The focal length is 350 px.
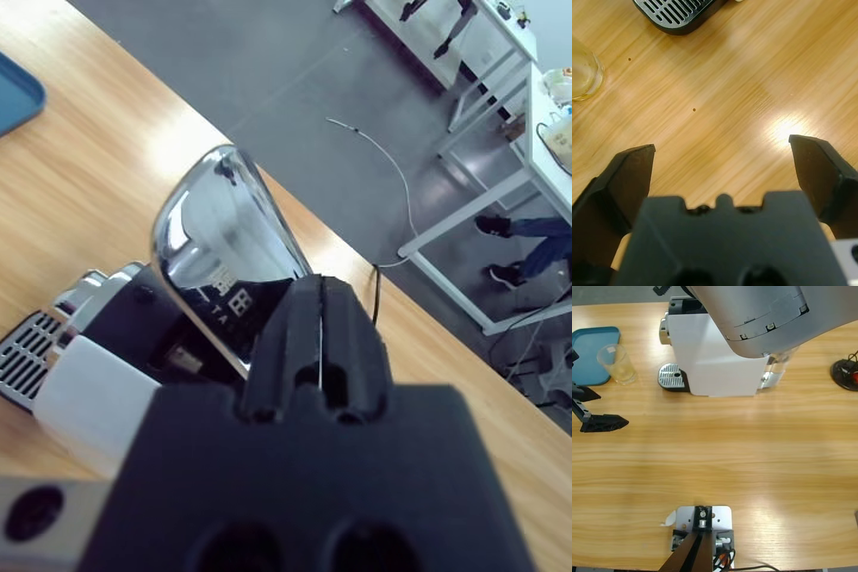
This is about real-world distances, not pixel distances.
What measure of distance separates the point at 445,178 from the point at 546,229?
2.532 feet

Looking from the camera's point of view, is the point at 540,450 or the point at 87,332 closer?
the point at 87,332

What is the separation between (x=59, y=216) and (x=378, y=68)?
2909mm

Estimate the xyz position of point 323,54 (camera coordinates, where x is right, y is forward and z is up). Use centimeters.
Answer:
(24.2, 231.5, 147.8)

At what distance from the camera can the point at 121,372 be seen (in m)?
0.133

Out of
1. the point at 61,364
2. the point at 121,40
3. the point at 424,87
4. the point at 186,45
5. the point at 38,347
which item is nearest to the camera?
the point at 61,364

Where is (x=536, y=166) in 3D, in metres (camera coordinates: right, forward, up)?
(0.908, 1.256, 0.437)

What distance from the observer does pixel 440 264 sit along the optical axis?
199.4 centimetres

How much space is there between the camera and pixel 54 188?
36.5 centimetres

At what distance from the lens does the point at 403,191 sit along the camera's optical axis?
83.82 inches

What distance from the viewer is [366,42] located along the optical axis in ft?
8.988

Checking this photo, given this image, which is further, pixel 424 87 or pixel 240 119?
pixel 424 87

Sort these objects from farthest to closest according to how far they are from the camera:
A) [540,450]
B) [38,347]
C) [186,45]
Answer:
[186,45]
[540,450]
[38,347]

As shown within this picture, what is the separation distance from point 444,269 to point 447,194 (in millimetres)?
695

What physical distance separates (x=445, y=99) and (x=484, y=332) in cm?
225.1

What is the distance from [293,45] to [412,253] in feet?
4.728

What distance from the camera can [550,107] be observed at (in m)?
1.826

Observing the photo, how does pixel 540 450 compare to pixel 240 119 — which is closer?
pixel 540 450

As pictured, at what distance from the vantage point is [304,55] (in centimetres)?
218.9

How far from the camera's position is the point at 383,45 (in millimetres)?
2874

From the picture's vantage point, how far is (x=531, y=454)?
0.558 m

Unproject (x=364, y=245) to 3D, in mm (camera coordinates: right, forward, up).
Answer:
(394, 1750, 204)

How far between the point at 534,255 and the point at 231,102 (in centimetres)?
193.6
